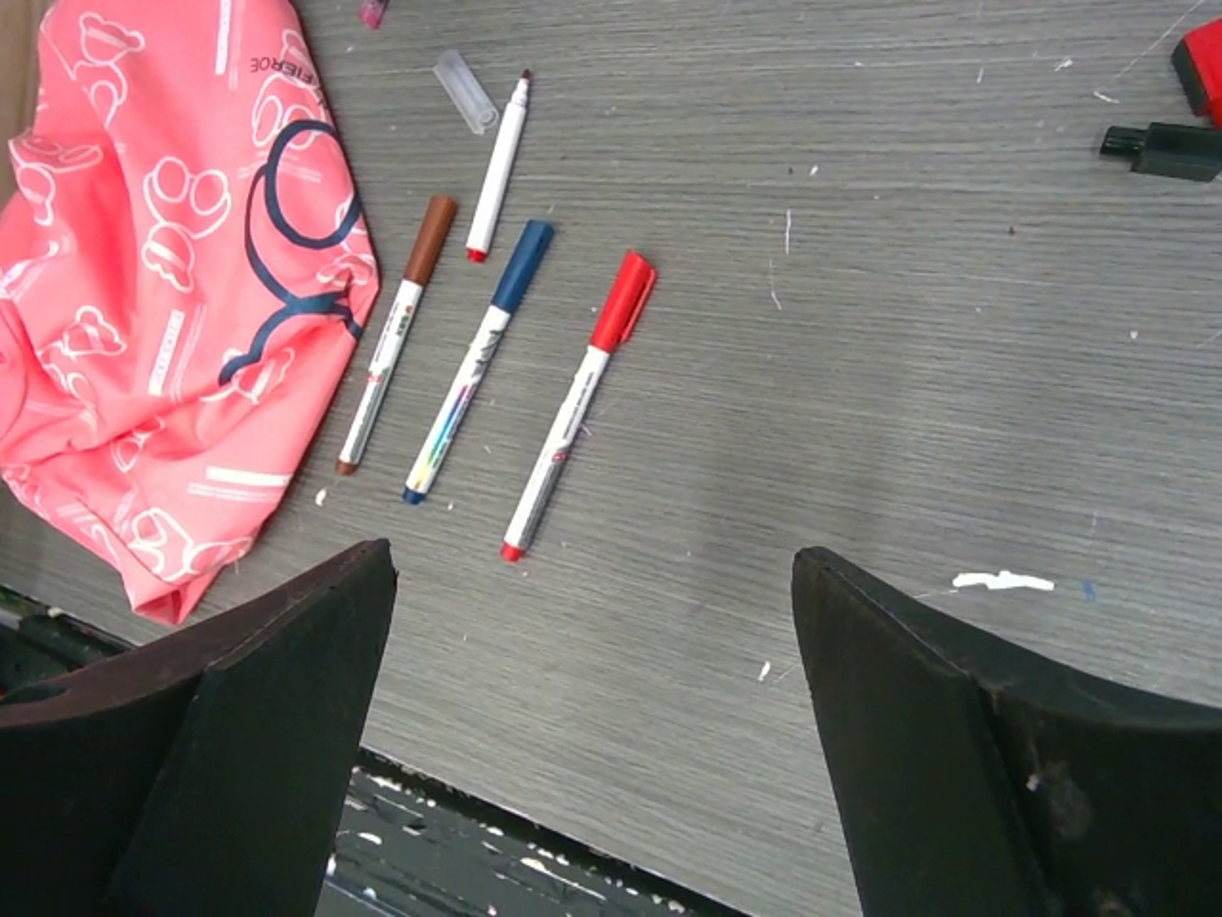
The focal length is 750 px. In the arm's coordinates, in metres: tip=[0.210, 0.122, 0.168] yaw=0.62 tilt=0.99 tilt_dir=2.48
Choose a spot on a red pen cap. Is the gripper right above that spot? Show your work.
Red pen cap: pixel (631, 291)
Spot straight below the gripper: (757, 534)
Gap right in the picture: about -0.047 m
Gap up in the picture: about 0.099 m
Picture right, in the arm's axes = (cos(yaw), sin(yaw)) = (cos(0.62), sin(0.62)) = (0.814, 0.581)
Picture up, in the arm's axes = (-sin(yaw), cos(yaw)) = (-0.581, 0.814)
Move = gap right * picture right + gap up * picture up = -0.047 * (0.814, 0.581) + 0.099 * (-0.581, 0.814) = (-0.096, 0.053) m
Goal = tip + move = (0.210, 0.122) + (-0.096, 0.053) = (0.114, 0.175) m
Length of the move = sqrt((-0.096)^2 + 0.053^2) = 0.110 m
Lined up (within 0.02 m)? 0.110 >= 0.02, so no
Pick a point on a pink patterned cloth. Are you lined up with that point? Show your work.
Pink patterned cloth: pixel (188, 272)
Spot straight below the gripper: (757, 534)
Gap right in the picture: about -0.264 m
Gap up in the picture: about 0.126 m
Picture right, in the arm's axes = (cos(yaw), sin(yaw)) = (cos(0.62), sin(0.62)) = (0.814, 0.581)
Picture up, in the arm's axes = (-sin(yaw), cos(yaw)) = (-0.581, 0.814)
Move = gap right * picture right + gap up * picture up = -0.264 * (0.814, 0.581) + 0.126 * (-0.581, 0.814) = (-0.288, -0.051) m
Goal = tip + move = (0.210, 0.122) + (-0.288, -0.051) = (-0.078, 0.071) m
Length of the move = sqrt((-0.288)^2 + (-0.051)^2) = 0.292 m
Lined up (within 0.02 m)? 0.292 >= 0.02, so no
